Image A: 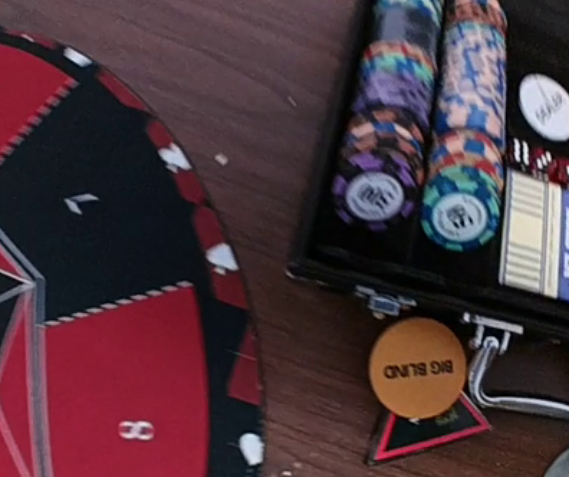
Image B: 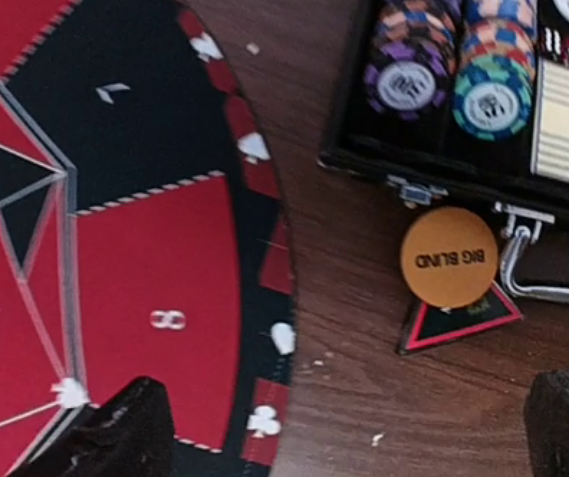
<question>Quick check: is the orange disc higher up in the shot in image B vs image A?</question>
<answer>Yes.</answer>
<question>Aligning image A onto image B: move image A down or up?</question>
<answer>Up.</answer>
